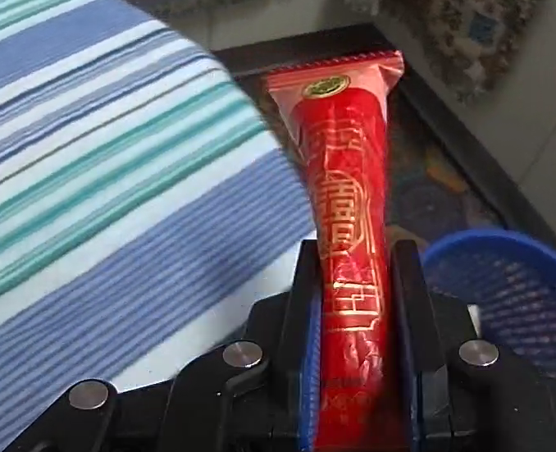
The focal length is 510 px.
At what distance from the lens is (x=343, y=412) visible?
0.097 m

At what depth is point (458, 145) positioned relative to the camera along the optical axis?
0.866m

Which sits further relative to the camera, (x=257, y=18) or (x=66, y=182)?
(x=257, y=18)

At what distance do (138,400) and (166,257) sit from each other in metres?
0.160

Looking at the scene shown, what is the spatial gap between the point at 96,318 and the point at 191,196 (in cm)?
8.2

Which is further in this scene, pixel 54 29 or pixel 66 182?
pixel 54 29

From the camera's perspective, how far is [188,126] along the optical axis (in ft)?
0.956

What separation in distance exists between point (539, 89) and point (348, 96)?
0.644m

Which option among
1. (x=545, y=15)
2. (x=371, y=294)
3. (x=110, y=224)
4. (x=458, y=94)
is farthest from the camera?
(x=458, y=94)

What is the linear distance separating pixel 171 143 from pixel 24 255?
0.344ft

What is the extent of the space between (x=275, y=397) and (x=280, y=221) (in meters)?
0.179

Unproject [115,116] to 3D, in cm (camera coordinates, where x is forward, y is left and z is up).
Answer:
(29.1, 9.9, 6.2)

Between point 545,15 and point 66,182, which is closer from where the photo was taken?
point 66,182

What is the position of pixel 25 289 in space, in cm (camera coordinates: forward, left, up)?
(22.3, 12.1, -3.5)

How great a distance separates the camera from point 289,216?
0.854 feet

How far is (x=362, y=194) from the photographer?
0.401 ft

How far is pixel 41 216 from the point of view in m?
0.246

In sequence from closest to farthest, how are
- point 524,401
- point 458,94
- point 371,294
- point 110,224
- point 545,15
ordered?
point 524,401 → point 371,294 → point 110,224 → point 545,15 → point 458,94

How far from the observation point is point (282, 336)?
0.301 ft

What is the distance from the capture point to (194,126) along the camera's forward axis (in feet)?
0.957

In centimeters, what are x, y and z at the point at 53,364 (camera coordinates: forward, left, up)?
(20.3, 9.8, -6.4)

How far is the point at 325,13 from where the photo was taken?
868 millimetres

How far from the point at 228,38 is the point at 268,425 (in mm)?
834
